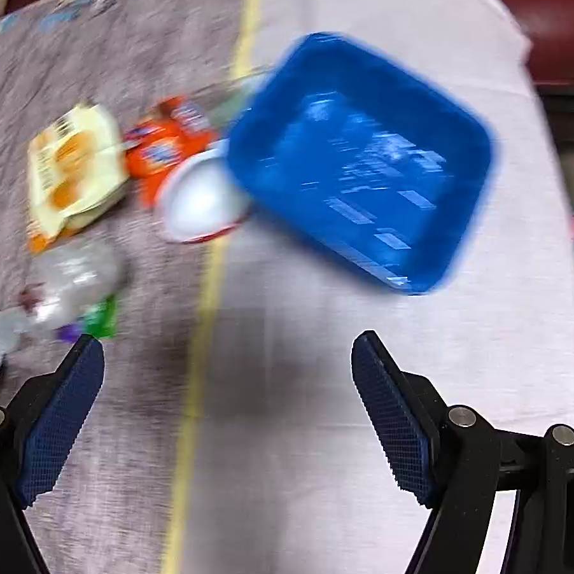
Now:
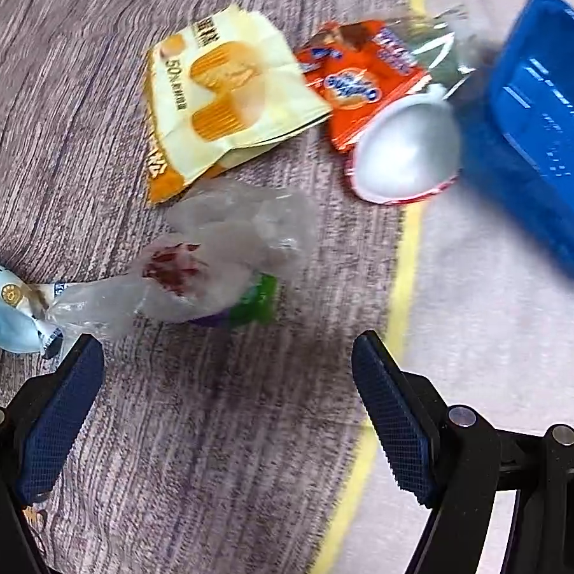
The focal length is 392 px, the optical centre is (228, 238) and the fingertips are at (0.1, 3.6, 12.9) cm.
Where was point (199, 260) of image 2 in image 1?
[45, 293]
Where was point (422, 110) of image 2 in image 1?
[214, 163]
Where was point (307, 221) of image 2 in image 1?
[103, 261]
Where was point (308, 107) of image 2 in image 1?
[111, 181]
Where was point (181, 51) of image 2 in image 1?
[47, 143]
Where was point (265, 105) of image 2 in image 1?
[89, 182]
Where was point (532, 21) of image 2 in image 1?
[294, 64]
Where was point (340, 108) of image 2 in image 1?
[149, 173]
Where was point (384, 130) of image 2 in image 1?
[185, 184]
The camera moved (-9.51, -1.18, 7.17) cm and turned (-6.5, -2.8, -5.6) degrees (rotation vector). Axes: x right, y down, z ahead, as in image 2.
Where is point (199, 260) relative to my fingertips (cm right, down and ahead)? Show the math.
Match in image 1: (45, 293)
Lens distortion: too large to triangulate
Depth ≈ 16.0 cm
Right of the camera = (x - centre x) · depth / focal length = (199 - 228) · 16.0 / 392 = -1.2 cm
Down from the camera = (y - centre y) · depth / focal length = (260 - 238) · 16.0 / 392 = 0.9 cm
Offset = (right, down, depth) - fingertips = (-1.2, 0.9, 16.0) - (0.1, 3.6, 12.9) = (-1.3, -2.7, 3.1) cm
Between the fingers? no
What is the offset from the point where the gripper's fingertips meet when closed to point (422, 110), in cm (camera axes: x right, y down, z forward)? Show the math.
Match in image 1: (214, 163)
Lens distortion: too large to triangulate
Depth ≈ 18.1 cm
Right of the camera ≈ 10.2 cm
Down from the camera ≈ -6.7 cm
Offset = (right, down, depth) - fingertips = (10.2, -6.7, 18.1) - (0.1, 3.6, 12.9) = (10.1, -10.3, 5.2) cm
Between the fingers? no
